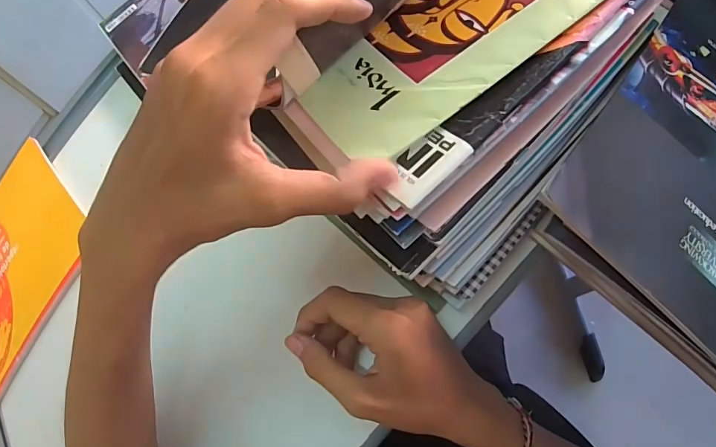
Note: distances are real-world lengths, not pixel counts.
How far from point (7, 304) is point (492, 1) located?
55.2cm

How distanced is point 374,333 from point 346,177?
10.6 cm

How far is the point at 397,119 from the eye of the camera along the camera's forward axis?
9.10 inches

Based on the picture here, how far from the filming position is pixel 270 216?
197 mm

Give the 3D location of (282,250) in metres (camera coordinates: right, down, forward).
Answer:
(-0.065, 0.024, 0.390)

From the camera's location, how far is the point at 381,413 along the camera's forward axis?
0.268m

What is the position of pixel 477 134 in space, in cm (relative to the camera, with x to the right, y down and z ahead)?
(5.8, -4.3, 21.5)

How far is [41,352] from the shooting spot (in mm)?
380

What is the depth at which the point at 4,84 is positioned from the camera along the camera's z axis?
1104 mm

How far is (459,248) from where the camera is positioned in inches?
10.54

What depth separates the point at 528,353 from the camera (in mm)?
1008

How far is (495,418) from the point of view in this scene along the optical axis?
0.918 feet

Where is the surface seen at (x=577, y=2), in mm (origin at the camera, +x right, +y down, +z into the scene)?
(133, -132, 229)

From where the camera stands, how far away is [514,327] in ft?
3.271

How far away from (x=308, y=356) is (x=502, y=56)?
0.707 feet
